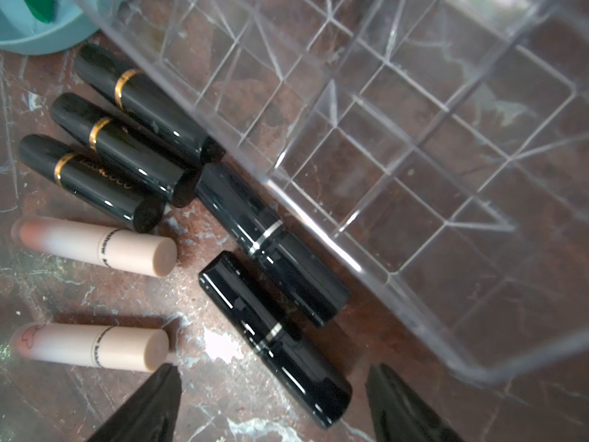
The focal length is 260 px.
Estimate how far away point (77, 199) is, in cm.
14.7
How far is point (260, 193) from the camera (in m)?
0.12
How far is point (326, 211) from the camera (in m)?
0.11
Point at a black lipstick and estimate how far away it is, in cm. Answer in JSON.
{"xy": [309, 377], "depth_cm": 9.9}
